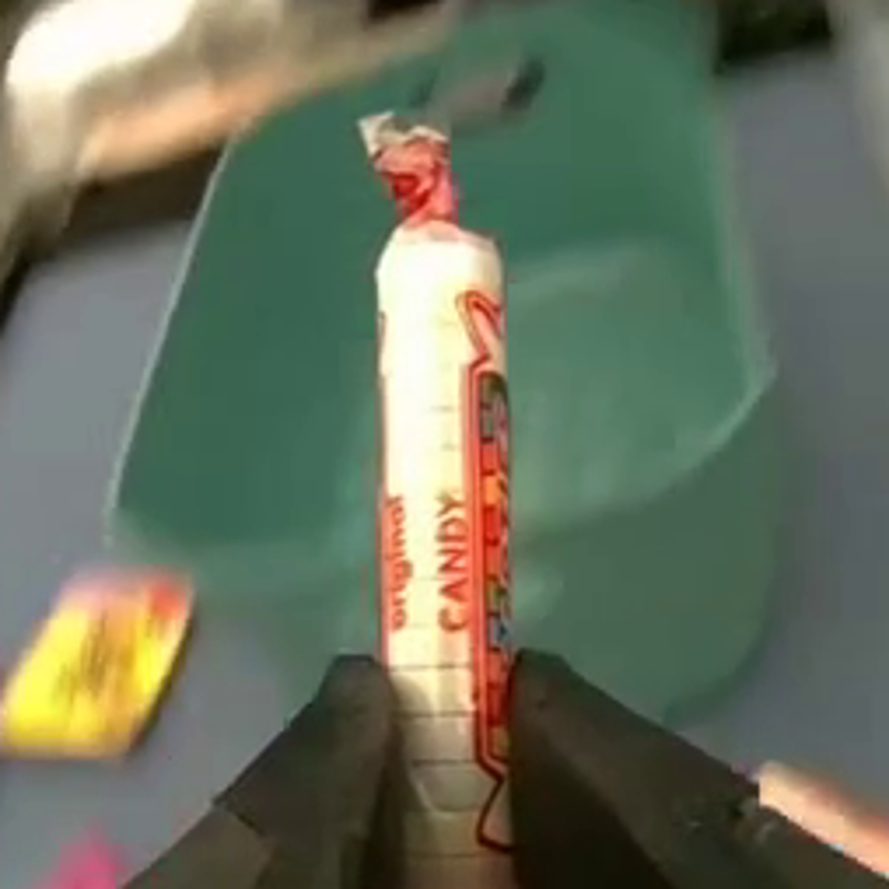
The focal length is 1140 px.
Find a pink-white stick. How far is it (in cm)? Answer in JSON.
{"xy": [439, 558], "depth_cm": 10.4}
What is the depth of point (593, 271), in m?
0.50
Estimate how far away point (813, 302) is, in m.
0.45
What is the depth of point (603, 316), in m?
0.48
